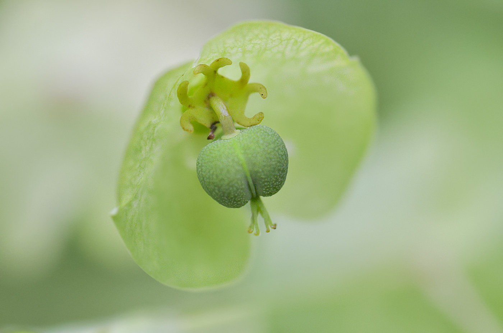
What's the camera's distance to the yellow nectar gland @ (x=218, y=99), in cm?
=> 4.0 cm
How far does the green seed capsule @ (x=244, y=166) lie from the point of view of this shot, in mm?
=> 37 mm
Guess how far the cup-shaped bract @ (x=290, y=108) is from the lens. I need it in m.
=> 0.043 m
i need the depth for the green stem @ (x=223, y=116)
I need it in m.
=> 0.039 m
